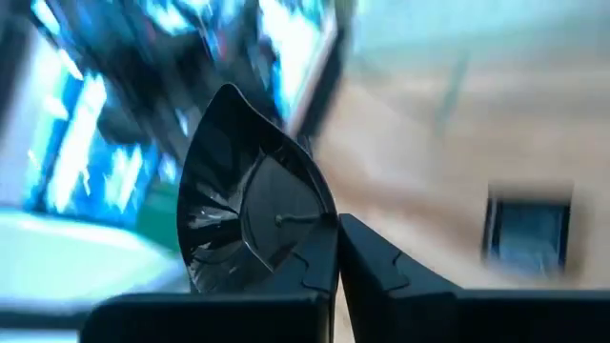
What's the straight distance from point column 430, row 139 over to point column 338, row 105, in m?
roughly 0.234 m
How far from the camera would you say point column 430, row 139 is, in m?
It's about 0.374 m away.
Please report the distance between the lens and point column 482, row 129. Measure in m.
It's about 0.321 m away.
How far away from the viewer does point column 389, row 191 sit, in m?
The depth is 0.403 m.
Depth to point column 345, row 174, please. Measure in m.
I'd estimate 0.492 m.
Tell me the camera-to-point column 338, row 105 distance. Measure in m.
Roughly 0.571 m.
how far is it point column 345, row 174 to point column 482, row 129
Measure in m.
They're about 0.217 m apart.
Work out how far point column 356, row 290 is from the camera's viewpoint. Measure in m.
Somewhere near 0.078 m.
